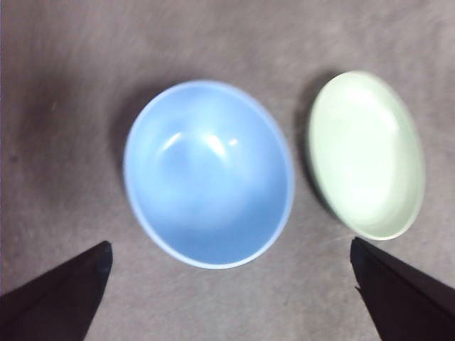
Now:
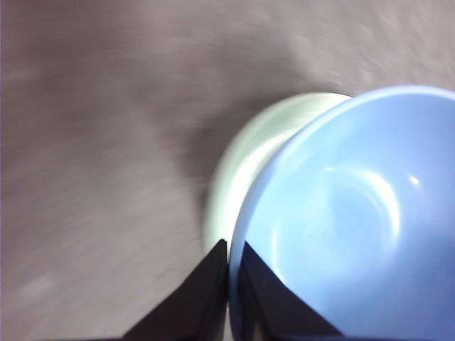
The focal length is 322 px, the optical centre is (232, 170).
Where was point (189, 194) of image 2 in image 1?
[289, 106]
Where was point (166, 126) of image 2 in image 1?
[285, 60]
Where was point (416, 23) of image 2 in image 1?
[418, 77]
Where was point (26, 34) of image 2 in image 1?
out of view
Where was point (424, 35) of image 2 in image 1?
[422, 86]
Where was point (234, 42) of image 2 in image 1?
[327, 35]
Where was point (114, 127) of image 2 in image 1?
[259, 45]
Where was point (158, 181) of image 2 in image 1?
[275, 89]
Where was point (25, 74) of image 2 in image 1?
out of view
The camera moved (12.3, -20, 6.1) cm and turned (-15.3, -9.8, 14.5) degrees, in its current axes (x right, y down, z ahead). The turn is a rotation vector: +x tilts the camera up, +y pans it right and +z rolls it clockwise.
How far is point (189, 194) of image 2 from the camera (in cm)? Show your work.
In image 1: (289, 106)
Lens distortion: small
With the camera's turn undone = (289, 106) rotated by (15.3, 9.8, -14.5) degrees = (324, -18)
Disparity in y = -18 - 194 = -212 px
Pixels from centre = -18 - 170 = -188 px
Depth = (focal length * move down - pixels from centre * move ahead) / disparity = (322 * (-20) - (-188) * 6.1) / (-212) = (-6440 - (-1146.8)) / (-212) = -5293.2 / (-212) = 25.0 cm
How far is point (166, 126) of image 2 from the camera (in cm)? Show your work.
In image 1: (285, 60)
Lens distortion: small
With the camera's turn undone = (285, 60) rotated by (15.3, 9.8, -14.5) degrees = (308, -75)
Disparity in y = -75 - 126 = -201 px
Pixels from centre = -75 - 170 = -245 px
Depth = (focal length * move down - pixels from centre * move ahead) / disparity = (322 * (-20) - (-245) * 6.1) / (-201) = (-6440 - (-1494.5)) / (-201) = -4945.5 / (-201) = 24.6 cm
